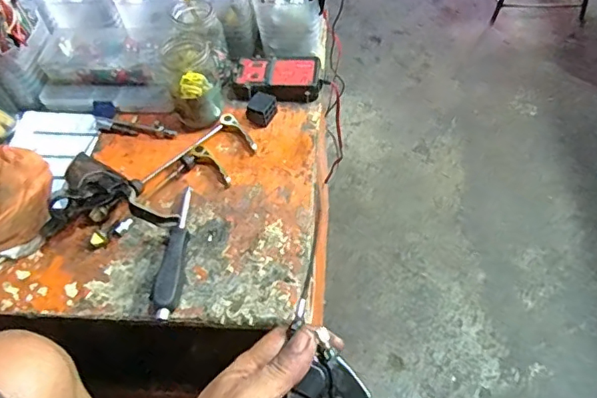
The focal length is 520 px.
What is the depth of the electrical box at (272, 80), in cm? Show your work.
Edges: (232, 82), (323, 81)
Actual span parallel to the image plane ≈ 11.8 cm
Apparent span = sqrt((323 - 232)^2 + (82 - 81)^2) = 91 px
Distance from the camera = focal length * actual span / apparent span = 520 * 11.8 / 91 = 67.4 cm
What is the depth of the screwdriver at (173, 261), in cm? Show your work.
Edges: (190, 187), (160, 319)
Actual span parallel to the image plane ≈ 13.7 cm
Apparent span = sqrt((190 - 160)^2 + (319 - 187)^2) = 135 px
Distance from the camera = focal length * actual span / apparent span = 520 * 13.7 / 135 = 52.8 cm
